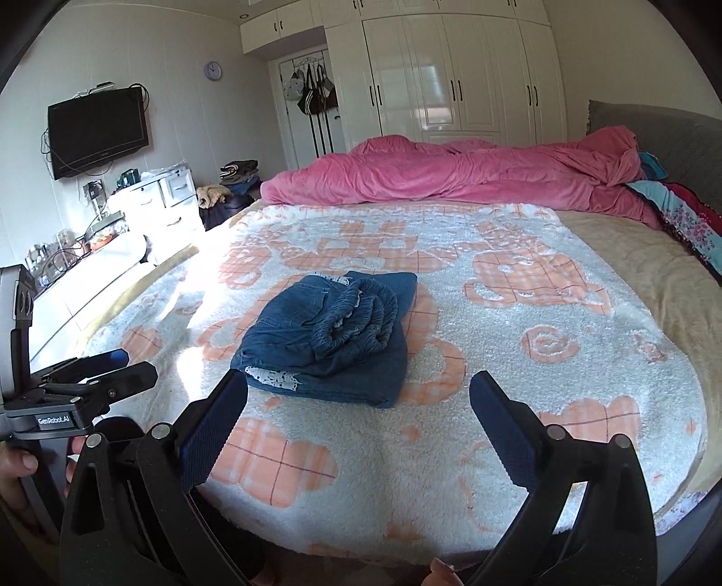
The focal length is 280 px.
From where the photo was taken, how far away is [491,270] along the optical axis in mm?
433

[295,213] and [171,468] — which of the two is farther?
[295,213]

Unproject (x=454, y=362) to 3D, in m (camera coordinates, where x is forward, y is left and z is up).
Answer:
(0.286, -0.105, -0.073)

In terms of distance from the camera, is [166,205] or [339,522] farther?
[166,205]

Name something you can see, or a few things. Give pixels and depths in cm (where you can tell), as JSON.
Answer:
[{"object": "wall television", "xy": [97, 131]}, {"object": "crumpled pink duvet", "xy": [451, 176], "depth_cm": 78.9}]

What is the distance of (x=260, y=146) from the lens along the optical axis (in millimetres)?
2733

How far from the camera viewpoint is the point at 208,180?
2.064 m

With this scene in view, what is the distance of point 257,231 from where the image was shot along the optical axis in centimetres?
80.4

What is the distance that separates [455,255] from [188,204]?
1.775m

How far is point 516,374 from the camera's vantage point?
0.250m

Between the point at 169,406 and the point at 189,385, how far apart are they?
4.3cm

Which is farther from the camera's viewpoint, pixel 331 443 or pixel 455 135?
pixel 455 135

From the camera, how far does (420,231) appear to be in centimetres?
61.5

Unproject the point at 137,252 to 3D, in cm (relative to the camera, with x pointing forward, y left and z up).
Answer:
(117.0, 124.6, 24.5)

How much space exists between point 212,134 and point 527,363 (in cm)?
284.5

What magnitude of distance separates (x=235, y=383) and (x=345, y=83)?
9.836 ft

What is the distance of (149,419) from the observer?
257mm

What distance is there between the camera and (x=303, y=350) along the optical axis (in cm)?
28.1
